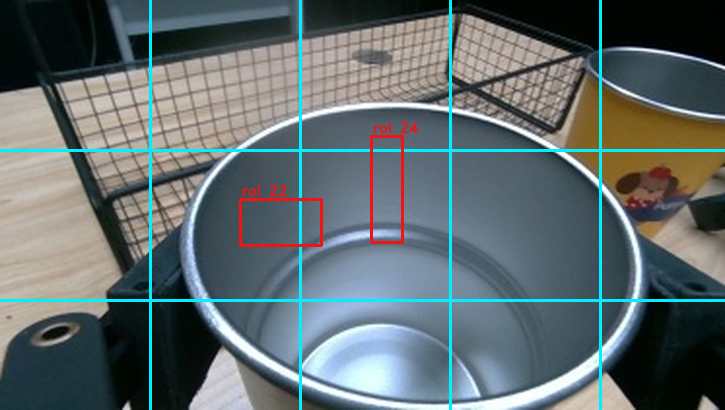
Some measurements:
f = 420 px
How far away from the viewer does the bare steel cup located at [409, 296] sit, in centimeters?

11.6 centimetres

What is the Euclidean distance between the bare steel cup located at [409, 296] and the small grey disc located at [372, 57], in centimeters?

43.8 centimetres

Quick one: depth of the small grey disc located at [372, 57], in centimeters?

50.5 centimetres

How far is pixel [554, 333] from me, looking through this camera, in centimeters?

8.2 centimetres

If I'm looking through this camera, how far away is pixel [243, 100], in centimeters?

40.0 centimetres

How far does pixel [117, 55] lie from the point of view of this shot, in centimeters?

174.7 centimetres

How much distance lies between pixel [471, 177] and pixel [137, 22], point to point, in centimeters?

181.4 centimetres

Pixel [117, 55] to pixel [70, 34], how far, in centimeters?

47.4 centimetres

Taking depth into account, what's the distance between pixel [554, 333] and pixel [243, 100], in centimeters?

37.3 centimetres

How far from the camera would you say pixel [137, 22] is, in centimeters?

154.3 centimetres

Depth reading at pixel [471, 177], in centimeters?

9.5 centimetres

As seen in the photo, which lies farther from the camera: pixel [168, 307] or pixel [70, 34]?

pixel [70, 34]

